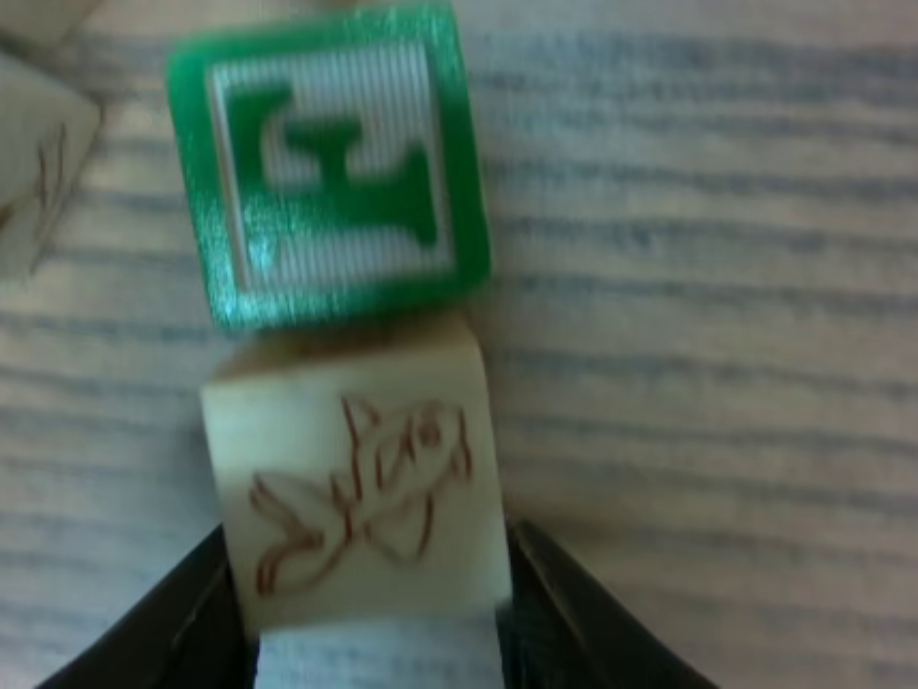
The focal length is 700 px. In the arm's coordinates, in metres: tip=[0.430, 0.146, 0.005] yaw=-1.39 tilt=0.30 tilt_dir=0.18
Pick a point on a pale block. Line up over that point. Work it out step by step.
Pale block: at (346, 419)
Going straight down, the gripper lands at: (374, 519)
Error right in the image ≈ -0.002 m
Error up in the image ≈ 0.026 m
Image right, in the arm's axes = (cos(yaw), sin(yaw)) = (cos(-1.39), sin(-1.39)) = (0.180, -0.984)
Image up, in the arm's axes = (-sin(yaw), cos(yaw)) = (0.984, 0.180)
Move = error right · image right + error up · image up = -0.002 · (0.180, -0.984) + 0.026 · (0.984, 0.180) = (0.025, 0.007) m
Target = tip + move = (0.430, 0.146) + (0.025, 0.007) = (0.455, 0.153) m
Length of the move = √(0.025² + 0.007²) = 0.026 m
Lined up already (within 0.02 m)? 0.026 ≥ 0.02, so no
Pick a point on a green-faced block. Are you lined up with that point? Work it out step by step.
Green-faced block: at (322, 110)
Going straight down, the gripper lands at: (374, 519)
Error right in the image ≈ -0.005 m
Error up in the image ≈ 0.057 m
Image right, in the arm's axes = (cos(yaw), sin(yaw)) = (cos(-1.39), sin(-1.39)) = (0.180, -0.984)
Image up, in the arm's axes = (-sin(yaw), cos(yaw)) = (0.984, 0.180)
Move = error right · image right + error up · image up = -0.005 · (0.180, -0.984) + 0.057 · (0.984, 0.180) = (0.055, 0.015) m
Target = tip + move = (0.430, 0.146) + (0.055, 0.015) = (0.485, 0.161) m
Length of the move = √(0.055² + 0.015²) = 0.057 m
Lined up (within 0.02 m)? 0.057 ≥ 0.02, so no
